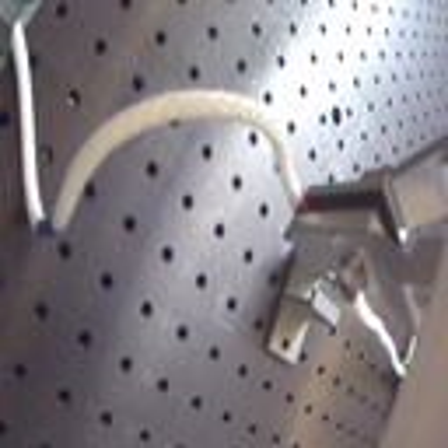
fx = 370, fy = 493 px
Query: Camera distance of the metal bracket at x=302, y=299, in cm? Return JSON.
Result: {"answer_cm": 23.0}
